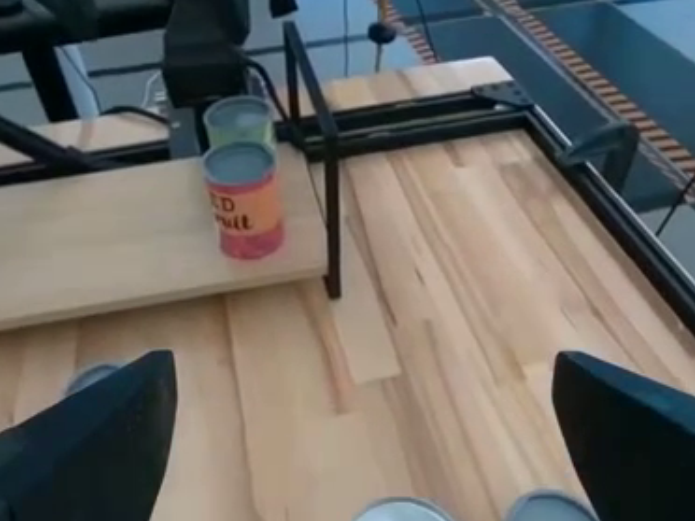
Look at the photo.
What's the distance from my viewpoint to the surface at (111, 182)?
63.0 cm
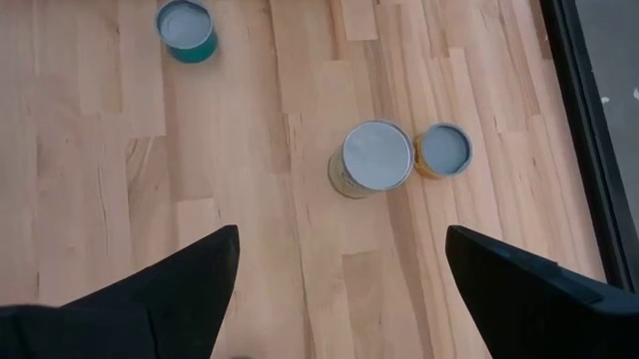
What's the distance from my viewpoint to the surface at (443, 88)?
43.1 cm
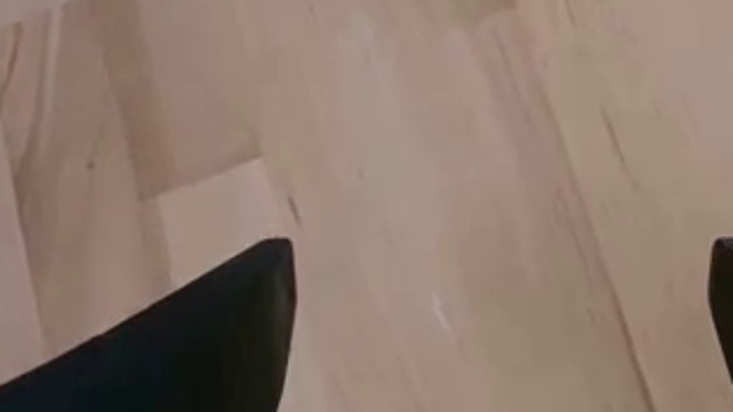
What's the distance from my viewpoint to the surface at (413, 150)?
23.7 cm
